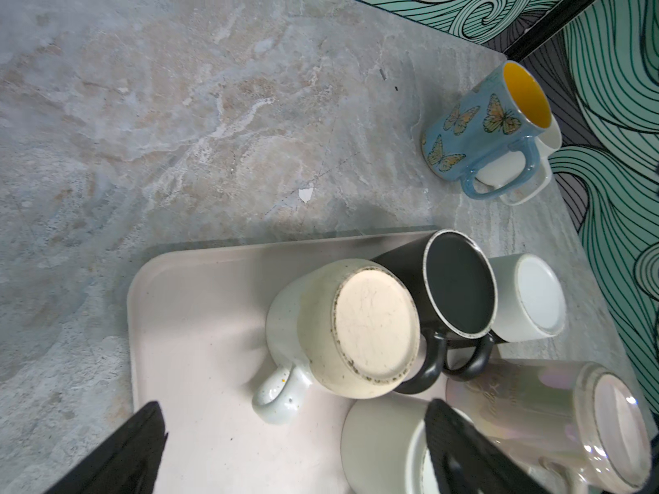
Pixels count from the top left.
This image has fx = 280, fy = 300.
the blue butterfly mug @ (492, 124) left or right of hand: Right.
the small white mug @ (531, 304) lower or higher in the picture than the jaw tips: Higher.
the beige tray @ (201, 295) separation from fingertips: 15.4 cm.
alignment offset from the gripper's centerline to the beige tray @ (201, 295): Left: 7.3 cm, then down: 4.2 cm.
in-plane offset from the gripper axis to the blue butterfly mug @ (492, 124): Right: 22.8 cm, then up: 7.0 cm.
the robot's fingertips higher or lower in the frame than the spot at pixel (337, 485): Higher.
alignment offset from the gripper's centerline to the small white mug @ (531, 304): Right: 19.9 cm, then down: 4.9 cm.
